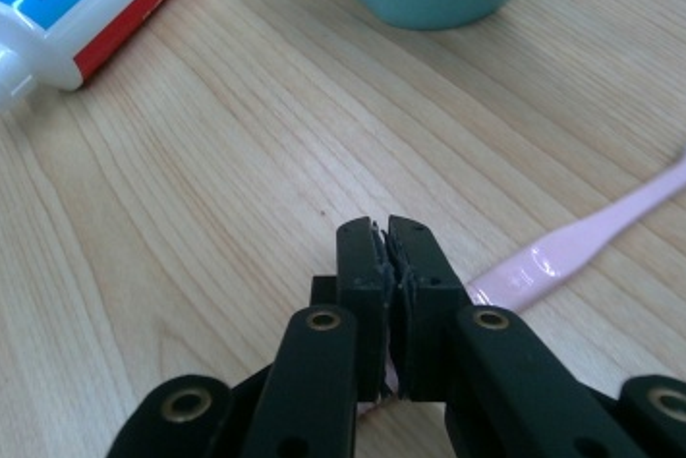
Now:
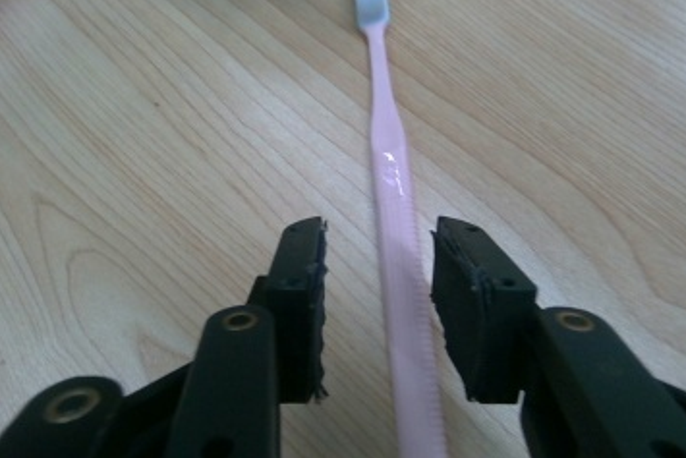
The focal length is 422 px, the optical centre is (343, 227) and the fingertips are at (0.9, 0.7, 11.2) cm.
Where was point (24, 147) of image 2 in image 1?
[149, 252]
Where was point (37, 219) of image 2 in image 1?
[159, 357]
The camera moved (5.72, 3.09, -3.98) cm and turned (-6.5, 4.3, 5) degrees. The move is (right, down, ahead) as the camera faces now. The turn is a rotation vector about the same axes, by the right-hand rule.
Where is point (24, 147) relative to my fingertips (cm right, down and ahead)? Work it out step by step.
Match in image 1: (149, 252)
Lens distortion: small
Without the rotation = (149, 252) rotated by (6.5, -4.3, -5) degrees = (111, 223)
Parallax in x = 111 - 24 = 87 px
Pixels from centre = 111 - 343 = -232 px
Depth = (focal length * move right - pixels from centre * move ahead) / parallax = (422 * 5.72 - (-232) * (-3.98)) / 87 = (2413.84 - 923.36) / 87 = 1490.48 / 87 = 17.1 cm
Right of the camera: about -13.1 cm
Down from the camera: about -3.3 cm
From the fingertips = (right, down, depth) - fingertips = (-13.1, -3.3, 17.1) - (0.9, 0.7, 11.2) = (-14.0, -4.0, 5.9) cm
Between the fingers? no
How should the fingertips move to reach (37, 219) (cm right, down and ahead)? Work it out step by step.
Match in image 1: (159, 357)
Lens distortion: small
Without the rotation = (159, 357) rotated by (6.5, -4.3, -5) degrees = (137, 327)
Parallax in y = 327 - 219 = 108 px
Pixels from centre = 327 - 227 = 100 px
Depth = (focal length * move down - pixels from centre * move ahead) / parallax = (422 * 3.09 - 100 * (-3.98)) / 108 = (1303.98 - (-398)) / 108 = 1701.98 / 108 = 15.8 cm
Right of the camera = (x - centre x) * depth / focal length = (37 - 343) * 15.8 / 422 = -11.5 cm
Down from the camera = (y - centre y) * depth / focal length = (219 - 227) * 15.8 / 422 = -0.3 cm
From the fingertips = (right, down, depth) - fingertips = (-11.5, -0.3, 15.8) - (0.9, 0.7, 11.2) = (-12.4, -1.0, 4.6) cm
Between the fingers? no
